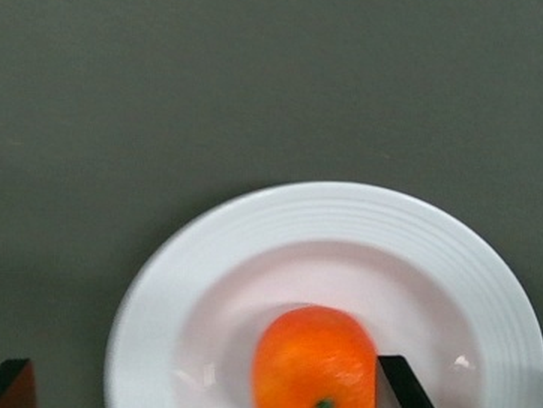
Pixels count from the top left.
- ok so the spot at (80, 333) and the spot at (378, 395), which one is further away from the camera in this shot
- the spot at (80, 333)
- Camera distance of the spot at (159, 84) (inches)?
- 11.9 inches
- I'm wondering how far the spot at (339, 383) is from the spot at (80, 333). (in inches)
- 6.1 inches
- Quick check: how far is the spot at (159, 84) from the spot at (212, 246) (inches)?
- 3.5 inches
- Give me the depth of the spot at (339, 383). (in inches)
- 10.9 inches
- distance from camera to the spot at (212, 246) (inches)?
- 11.8 inches
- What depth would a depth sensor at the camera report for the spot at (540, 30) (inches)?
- 11.6 inches
